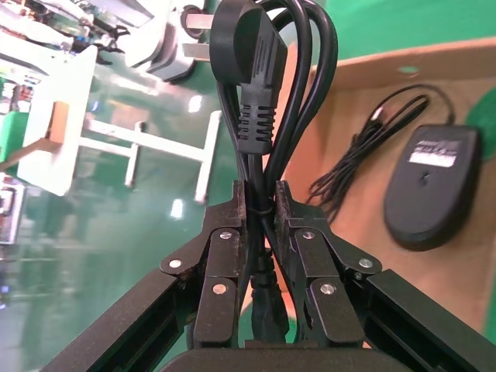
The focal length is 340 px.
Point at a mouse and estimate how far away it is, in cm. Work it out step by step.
Position in the image: (429, 186)
Endpoints: (414, 250), (449, 124)
Size in the image = sqrt((449 - 414)^2 + (250 - 124)^2) = 131 px
Actual size ≈ 10.3 cm
Distance = focal length * actual size / size in the image = 340 * 10.3 / 131 = 26.7 cm
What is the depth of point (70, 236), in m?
2.915
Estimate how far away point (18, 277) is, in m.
3.675
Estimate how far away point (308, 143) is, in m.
0.341
